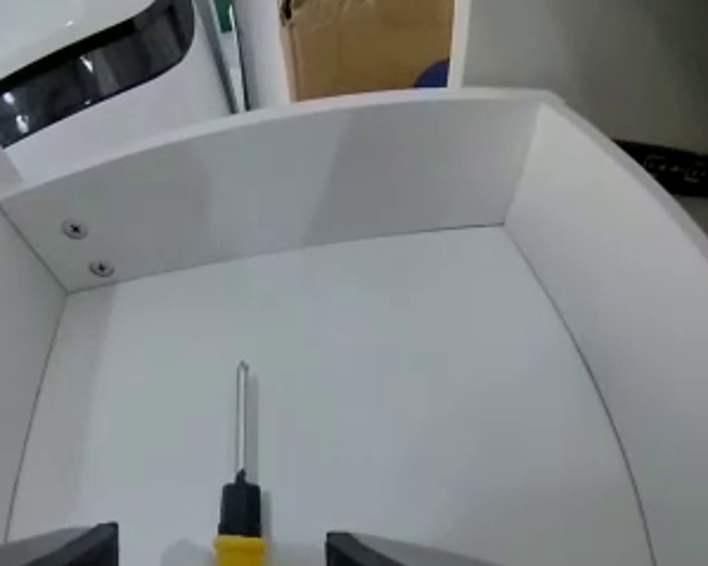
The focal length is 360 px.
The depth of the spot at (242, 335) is 0.169 m.
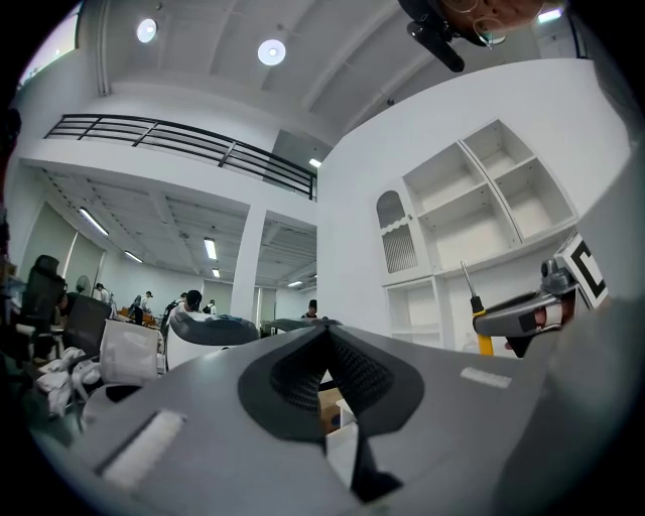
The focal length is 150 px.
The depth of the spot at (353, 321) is 1.261 m.
